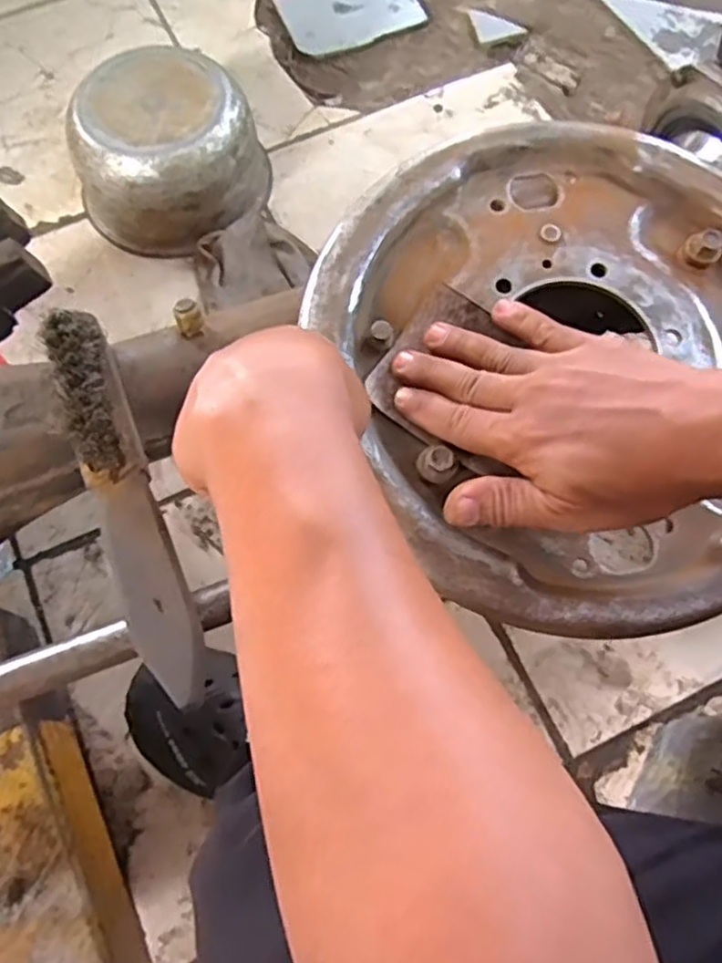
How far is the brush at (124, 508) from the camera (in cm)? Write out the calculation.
Opposite edges: (60, 309), (189, 705)
True size across the view ≈ 21.3 cm
Apparent size = √((189 − 60)² + (705 − 309)²) = 416 px
Focal length ≈ 710 px
Depth = focal length × true size / apparent size = 710 × 21.3 / 416 = 36.4 cm
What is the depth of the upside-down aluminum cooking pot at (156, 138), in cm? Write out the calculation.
Opposite edges: (168, 45), (168, 258)
True size across the view ≈ 25.3 cm
Apparent size = 258 − 45 = 213 px
Depth = focal length × true size / apparent size = 710 × 25.3 / 213 = 84.3 cm
